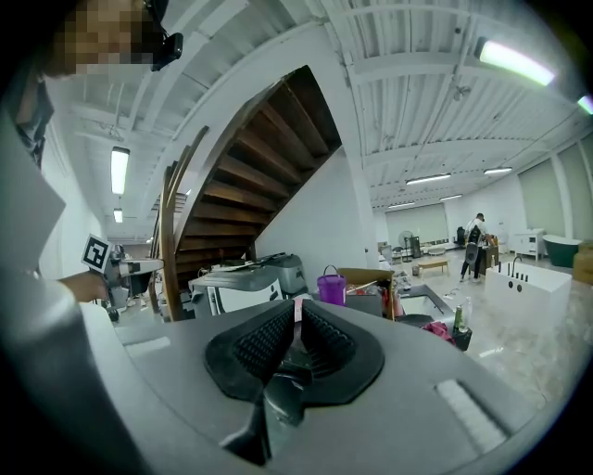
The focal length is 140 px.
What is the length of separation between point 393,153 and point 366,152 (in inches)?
19.77

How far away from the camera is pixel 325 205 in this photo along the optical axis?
5.978 feet

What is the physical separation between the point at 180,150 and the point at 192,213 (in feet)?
2.483

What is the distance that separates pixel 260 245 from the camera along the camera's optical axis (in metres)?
2.264

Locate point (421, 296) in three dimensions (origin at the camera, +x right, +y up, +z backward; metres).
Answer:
(1.237, -0.644, -1.063)

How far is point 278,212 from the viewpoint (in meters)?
2.108

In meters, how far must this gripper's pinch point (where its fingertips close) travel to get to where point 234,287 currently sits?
0.879

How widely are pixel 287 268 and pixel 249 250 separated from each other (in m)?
1.151

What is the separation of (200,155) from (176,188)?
17.81 inches

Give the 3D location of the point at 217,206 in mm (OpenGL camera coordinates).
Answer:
(-886, 284, -1409)

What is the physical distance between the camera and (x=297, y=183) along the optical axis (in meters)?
1.911

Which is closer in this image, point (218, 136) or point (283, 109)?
point (283, 109)

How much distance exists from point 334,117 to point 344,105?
0.157 meters

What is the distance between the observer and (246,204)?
66.04 inches

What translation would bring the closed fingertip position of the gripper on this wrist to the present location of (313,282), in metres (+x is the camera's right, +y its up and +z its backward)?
(0.228, -0.647, -1.771)

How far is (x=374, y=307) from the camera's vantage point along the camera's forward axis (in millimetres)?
638

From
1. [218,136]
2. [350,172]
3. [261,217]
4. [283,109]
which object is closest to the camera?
[283,109]

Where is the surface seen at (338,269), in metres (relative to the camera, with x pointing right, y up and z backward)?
(0.407, -0.371, -1.339)

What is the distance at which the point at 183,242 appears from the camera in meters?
1.391

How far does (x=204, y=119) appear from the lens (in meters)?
0.858

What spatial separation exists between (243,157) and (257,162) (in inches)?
6.33

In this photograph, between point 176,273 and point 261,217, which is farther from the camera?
point 261,217

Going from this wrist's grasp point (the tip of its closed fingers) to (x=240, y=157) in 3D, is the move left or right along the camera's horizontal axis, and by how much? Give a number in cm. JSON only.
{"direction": "left", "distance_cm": 52.3}

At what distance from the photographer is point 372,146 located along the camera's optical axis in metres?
1.857

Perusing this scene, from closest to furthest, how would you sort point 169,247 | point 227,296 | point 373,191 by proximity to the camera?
1. point 227,296
2. point 169,247
3. point 373,191

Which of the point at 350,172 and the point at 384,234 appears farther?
the point at 384,234

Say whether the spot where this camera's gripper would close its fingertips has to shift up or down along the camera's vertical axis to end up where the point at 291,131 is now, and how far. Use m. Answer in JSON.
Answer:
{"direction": "up", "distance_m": 1.055}
